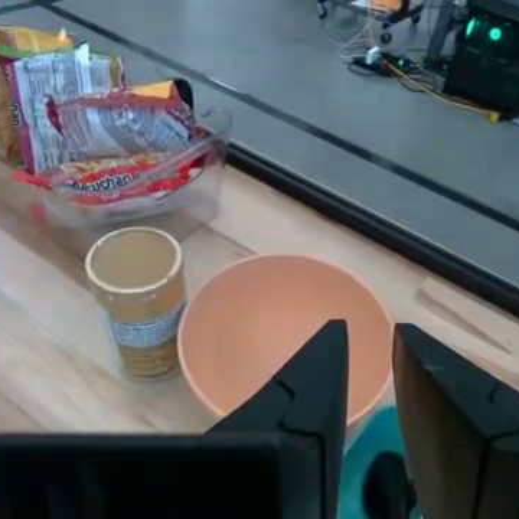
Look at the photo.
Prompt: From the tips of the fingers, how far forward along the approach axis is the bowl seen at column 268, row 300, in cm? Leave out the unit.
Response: 25.3

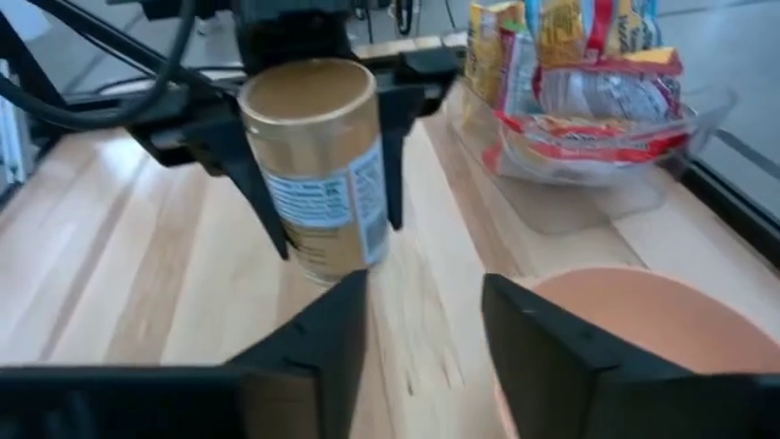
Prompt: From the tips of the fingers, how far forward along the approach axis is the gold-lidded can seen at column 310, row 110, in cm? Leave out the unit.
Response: 7.2

